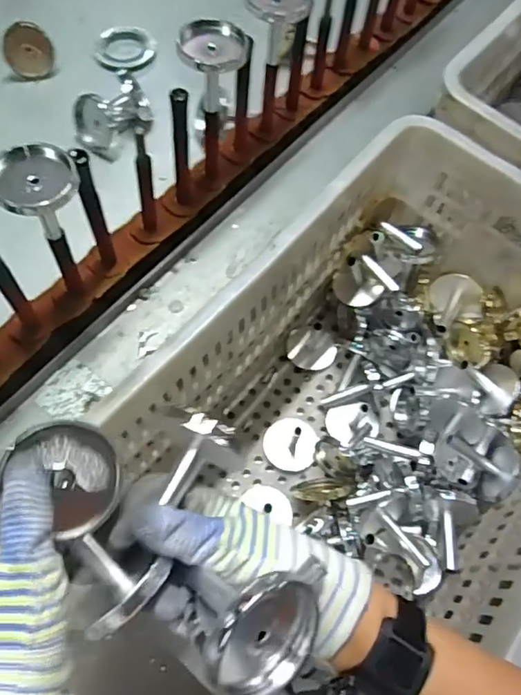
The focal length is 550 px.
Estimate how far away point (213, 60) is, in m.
0.509
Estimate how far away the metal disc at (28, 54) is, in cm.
73.1
